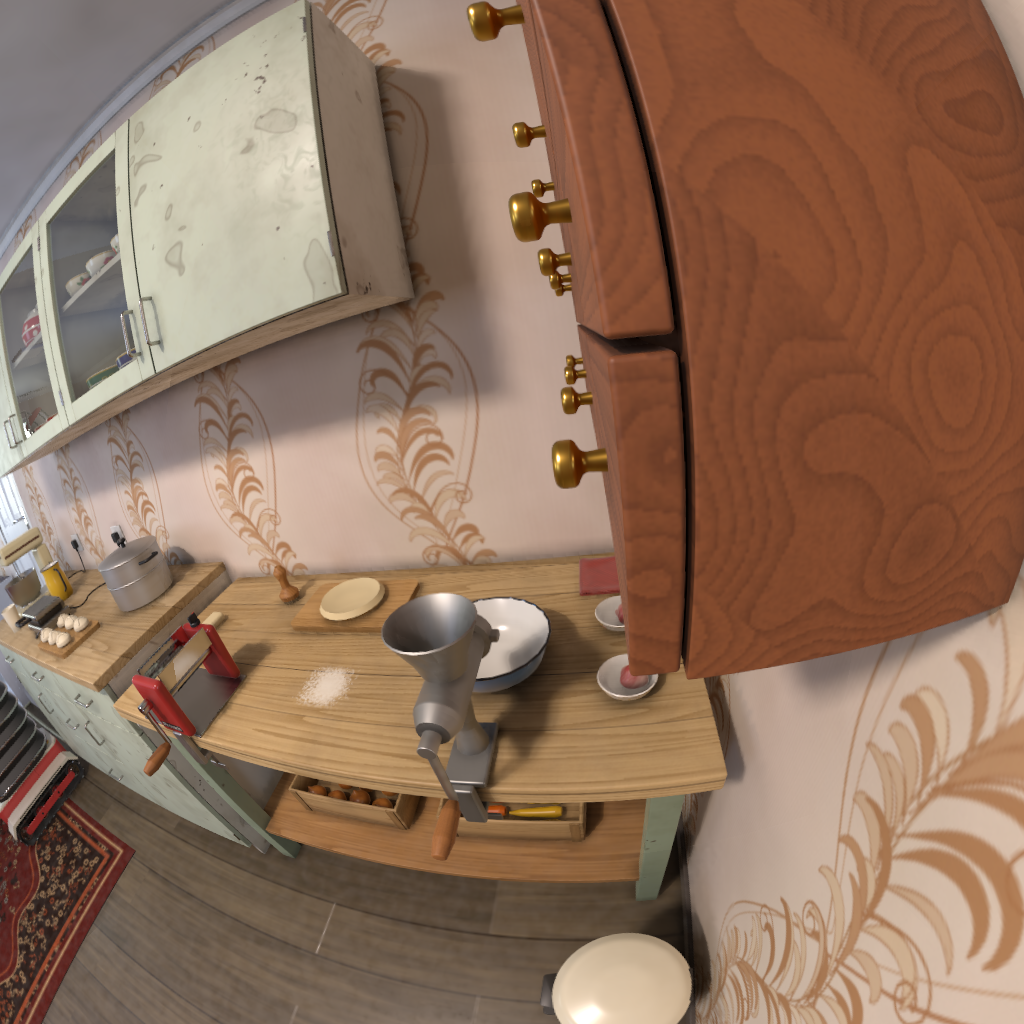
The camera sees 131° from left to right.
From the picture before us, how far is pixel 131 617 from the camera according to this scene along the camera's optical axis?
93.7 centimetres

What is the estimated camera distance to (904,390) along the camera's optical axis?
89 millimetres

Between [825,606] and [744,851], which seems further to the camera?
[744,851]

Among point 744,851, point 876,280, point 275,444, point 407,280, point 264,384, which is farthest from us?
point 275,444

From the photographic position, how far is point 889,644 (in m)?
0.21

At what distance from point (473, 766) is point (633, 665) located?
491mm

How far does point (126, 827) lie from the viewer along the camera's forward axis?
1018mm

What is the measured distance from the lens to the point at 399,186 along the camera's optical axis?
723 mm

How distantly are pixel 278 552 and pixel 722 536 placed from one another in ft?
4.15

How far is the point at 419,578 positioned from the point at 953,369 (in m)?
1.05

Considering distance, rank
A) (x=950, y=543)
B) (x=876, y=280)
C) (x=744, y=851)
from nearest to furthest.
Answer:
(x=876, y=280)
(x=950, y=543)
(x=744, y=851)

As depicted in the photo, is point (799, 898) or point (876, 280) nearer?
point (876, 280)

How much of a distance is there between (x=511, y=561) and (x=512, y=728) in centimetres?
49.3

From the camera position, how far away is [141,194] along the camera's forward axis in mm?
476

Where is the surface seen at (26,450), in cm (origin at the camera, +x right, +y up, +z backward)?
(-151.2, 19.2, -78.2)

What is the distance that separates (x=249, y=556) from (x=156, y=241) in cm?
91.5

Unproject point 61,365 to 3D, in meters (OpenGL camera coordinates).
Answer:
(-1.100, 0.358, -0.646)

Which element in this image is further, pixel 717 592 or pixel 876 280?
pixel 717 592

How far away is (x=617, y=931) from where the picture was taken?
0.76 metres

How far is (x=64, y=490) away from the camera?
123.3cm

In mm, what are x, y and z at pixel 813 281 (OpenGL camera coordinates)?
(75, 57, -83)

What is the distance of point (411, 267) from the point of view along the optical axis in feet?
2.62

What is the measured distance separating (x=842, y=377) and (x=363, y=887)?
5.060 feet
